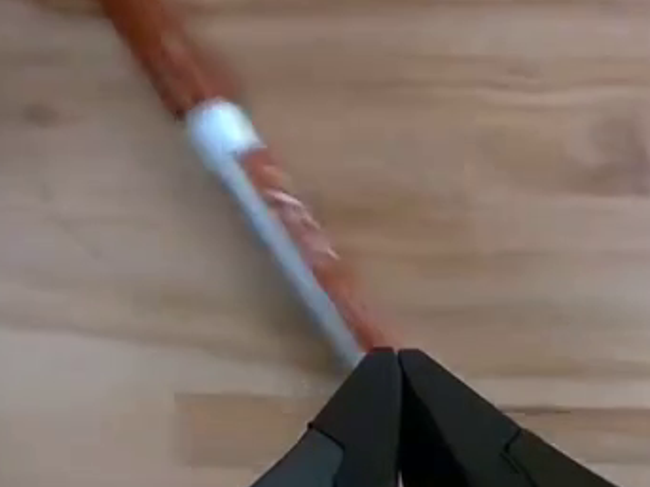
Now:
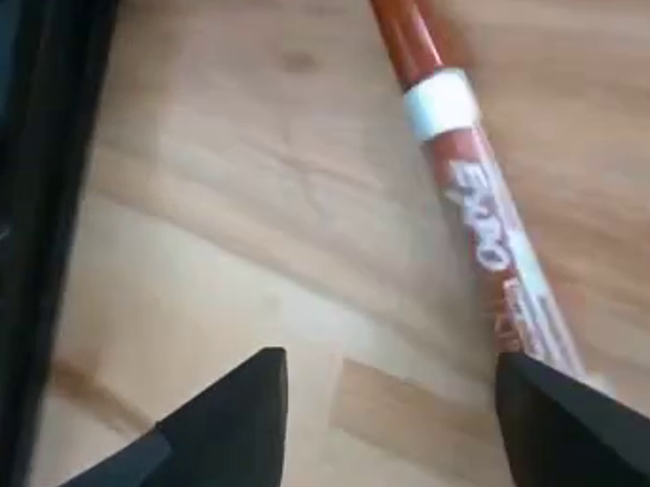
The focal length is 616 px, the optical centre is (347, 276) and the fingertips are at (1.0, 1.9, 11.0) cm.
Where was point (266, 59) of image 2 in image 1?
out of view
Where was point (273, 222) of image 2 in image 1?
[54, 284]
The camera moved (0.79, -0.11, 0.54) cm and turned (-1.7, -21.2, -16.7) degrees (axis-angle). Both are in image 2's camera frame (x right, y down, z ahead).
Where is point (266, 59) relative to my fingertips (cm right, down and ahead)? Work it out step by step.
In image 1: out of view, so can't triangulate
Estimated depth ≈ 14.0 cm
Right of the camera = (x - centre x) × depth / focal length = (266 - 347) × 14.0 / 616 = -1.8 cm
Down from the camera = (y - centre y) × depth / focal length = (59 - 276) × 14.0 / 616 = -4.9 cm
Offset = (right, down, depth) - fingertips = (-1.8, -4.9, 14.0) - (1.0, 1.9, 11.0) = (-2.8, -6.8, 3.0) cm
Between the fingers? no
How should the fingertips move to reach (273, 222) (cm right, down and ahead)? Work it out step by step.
In image 1: (54, 284)
Lens distortion: small
With the camera's turn undone = (54, 284) rotated by (1.7, 21.2, 16.7) degrees = (310, 220)
Parallax in x = 310 - 273 = 37 px
Pixels from centre = 310 - 347 = -37 px
Depth = (focal length × move right - pixels from centre × move ahead) / parallax = (616 × 0.79 - (-37) × 0.54) / 37 = (486.64 - (-19.98)) / 37 = 506.62 / 37 = 13.7 cm
Right of the camera = (x - centre x) × depth / focal length = (273 - 347) × 13.7 / 616 = -1.6 cm
Down from the camera = (y - centre y) × depth / focal length = (222 - 276) × 13.7 / 616 = -1.2 cm
Offset = (right, down, depth) - fingertips = (-1.6, -1.2, 13.7) - (1.0, 1.9, 11.0) = (-2.6, -3.1, 2.7) cm
Between the fingers? no
